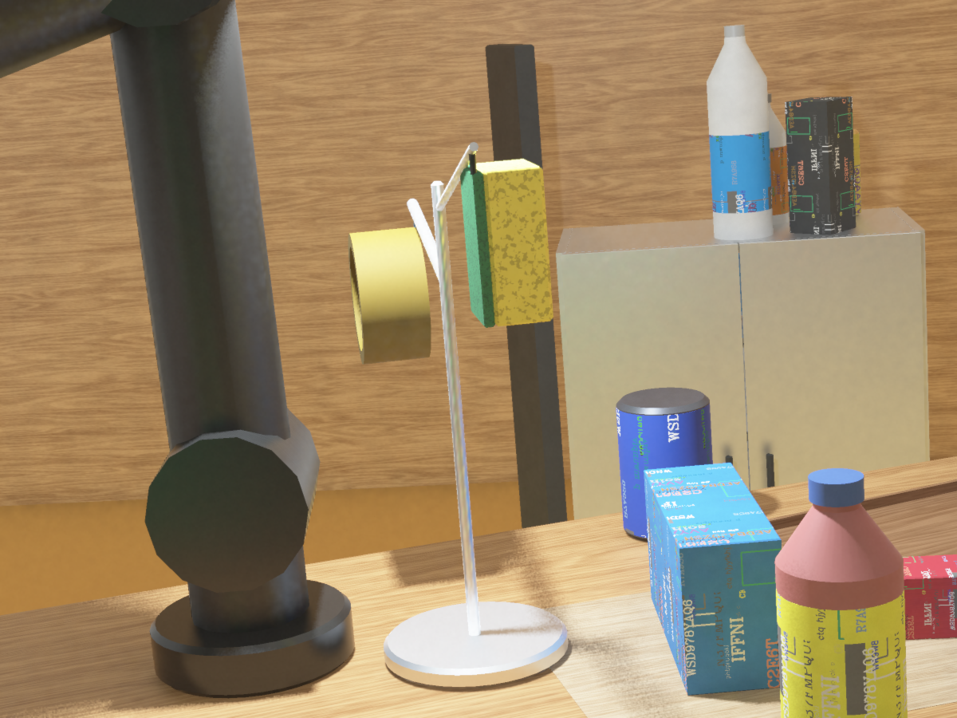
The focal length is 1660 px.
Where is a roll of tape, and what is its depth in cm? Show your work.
Location: (389, 295)
Edge pixels: (383, 230), (396, 360)
Apparent span = √((396 − 383)² + (360 − 230)²) = 131 px
Actual span ≈ 9.3 cm
Depth = focal length × actual span / apparent span = 1660 × 9.3 / 131 = 117.8 cm
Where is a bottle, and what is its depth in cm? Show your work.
Location: (840, 609)
Edge pixels: (776, 595), (903, 592)
Apparent span = √((903 − 776)² + (595 − 592)²) = 127 px
Actual span ≈ 6.8 cm
Depth = focal length × actual span / apparent span = 1660 × 6.8 / 127 = 88.9 cm
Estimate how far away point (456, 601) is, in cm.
122.2
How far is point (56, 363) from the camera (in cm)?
396.7
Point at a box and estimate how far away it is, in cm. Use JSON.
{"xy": [713, 577], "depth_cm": 101.2}
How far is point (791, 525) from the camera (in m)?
1.316
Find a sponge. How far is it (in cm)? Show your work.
Location: (506, 243)
Edge pixels: (500, 161), (513, 323)
Apparent span = √((513 − 500)² + (323 − 161)²) = 163 px
Actual span ≈ 8.9 cm
Depth = focal length × actual span / apparent span = 1660 × 8.9 / 163 = 90.6 cm
